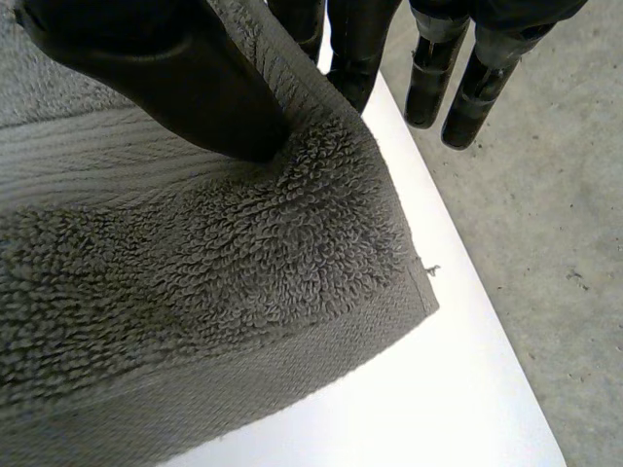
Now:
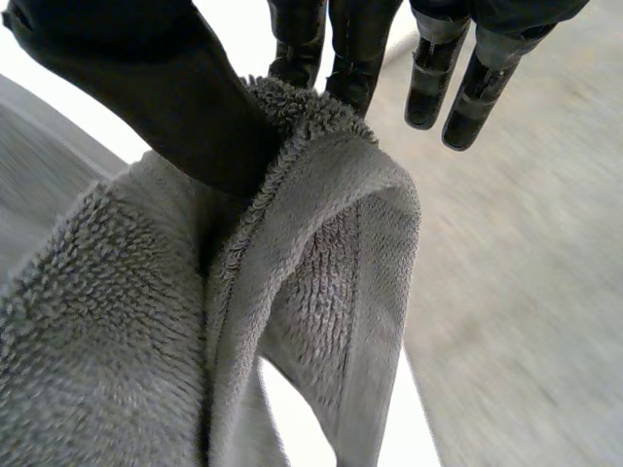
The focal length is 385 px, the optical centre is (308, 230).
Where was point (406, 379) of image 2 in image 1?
[381, 89]
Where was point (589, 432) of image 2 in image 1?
[557, 75]
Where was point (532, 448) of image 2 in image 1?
[504, 111]
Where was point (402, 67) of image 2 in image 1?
out of view
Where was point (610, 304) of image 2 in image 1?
out of view
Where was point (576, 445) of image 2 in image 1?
[545, 92]
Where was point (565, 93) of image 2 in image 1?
out of view
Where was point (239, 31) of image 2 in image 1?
out of view
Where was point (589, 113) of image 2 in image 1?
out of view
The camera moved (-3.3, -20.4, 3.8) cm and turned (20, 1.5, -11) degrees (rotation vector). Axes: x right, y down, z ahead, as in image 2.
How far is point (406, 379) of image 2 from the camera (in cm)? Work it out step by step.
In image 1: (381, 89)
Lens distortion: small
With the camera's turn undone = (381, 89) rotated by (-20, -1.5, 11) degrees = (378, 243)
Shift in y = 243 - 379 = -136 px
Pixels from centre = 243 - 230 = 13 px
Depth = (focal length × move down - pixels from centre × move ahead) / shift = (385 × (-20.4) - 13 × 3.8) / (-136) = (-7854 - 49.4) / (-136) = -7903.4 / (-136) = 58.1 cm
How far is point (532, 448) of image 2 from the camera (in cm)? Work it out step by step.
In image 1: (504, 111)
Lens distortion: small
With the camera's turn undone = (504, 111) rotated by (-20, -1.5, 11) degrees = (492, 285)
Shift in y = 285 - 448 = -163 px
Pixels from centre = 285 - 230 = 55 px
Depth = (focal length × move down - pixels from centre × move ahead) / shift = (385 × (-20.4) - 55 × 3.8) / (-163) = (-7854 - 209) / (-163) = -8063 / (-163) = 49.5 cm
